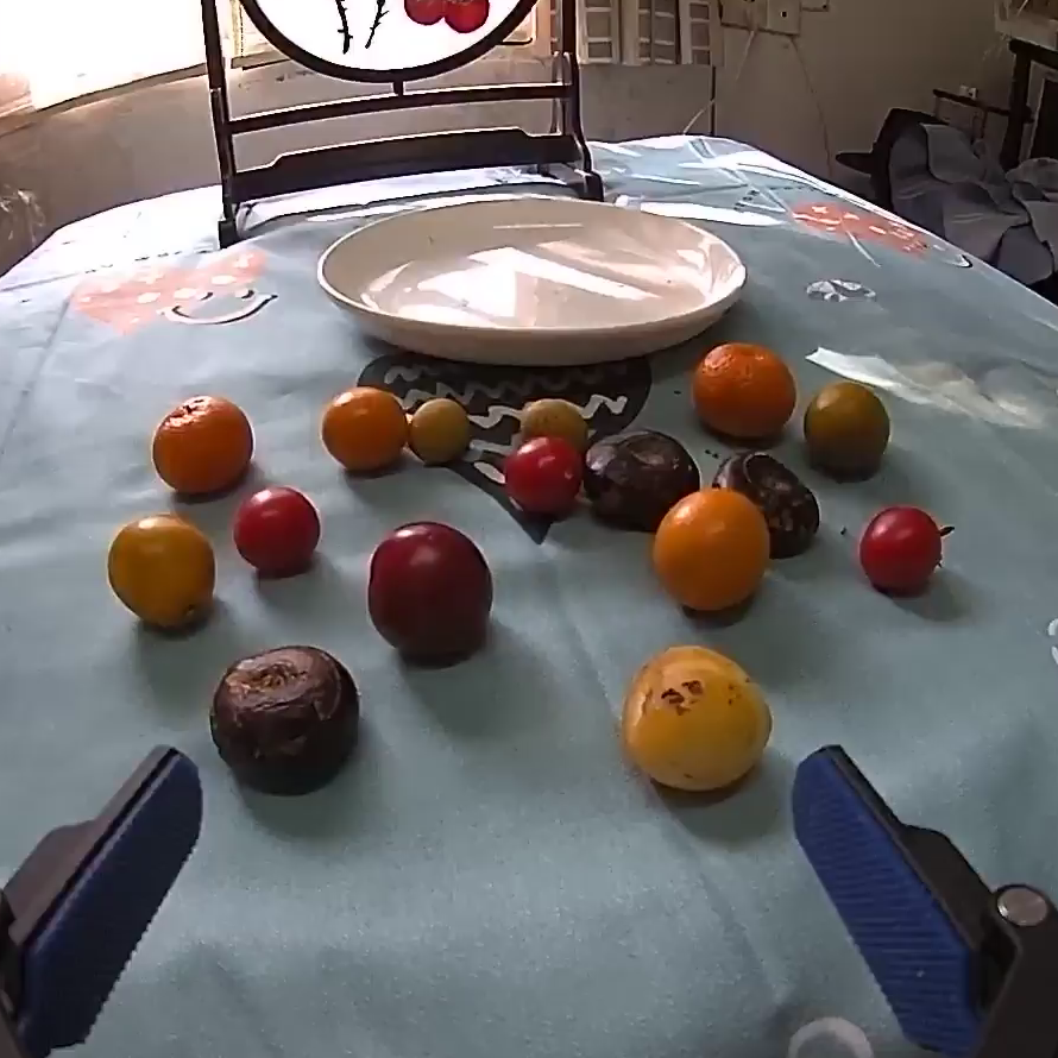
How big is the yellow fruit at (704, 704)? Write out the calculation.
Physical size ≈ 3.6 cm
Opposite edges: (663, 787), (728, 657)
Size in pixels = √((728 - 663)² + (787 - 657)²) = 145 px
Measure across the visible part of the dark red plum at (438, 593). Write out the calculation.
Physical size ≈ 3.7 cm
Opposite edges: (368, 586), (492, 600)
Size in pixels = √((492 - 368)² + (600 - 586)²) = 125 px
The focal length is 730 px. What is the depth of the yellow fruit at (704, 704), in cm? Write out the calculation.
Distance from the camera = focal length · physical size / size in pixels = 730 · 3.6 / 145 = 18.1 cm
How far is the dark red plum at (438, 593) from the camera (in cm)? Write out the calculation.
Distance from the camera = focal length · physical size / size in pixels = 730 · 3.7 / 125 = 21.6 cm
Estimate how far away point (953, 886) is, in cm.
6.7
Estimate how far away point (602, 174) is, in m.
0.692
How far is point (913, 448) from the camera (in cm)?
29.5
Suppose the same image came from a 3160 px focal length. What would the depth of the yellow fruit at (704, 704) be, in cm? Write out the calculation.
Distance from the camera = focal length · physical size / size in pixels = 3160 · 3.6 / 145 = 78.5 cm
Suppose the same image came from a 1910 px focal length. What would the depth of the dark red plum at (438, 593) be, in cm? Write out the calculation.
Distance from the camera = focal length · physical size / size in pixels = 1910 · 3.7 / 125 = 56.5 cm
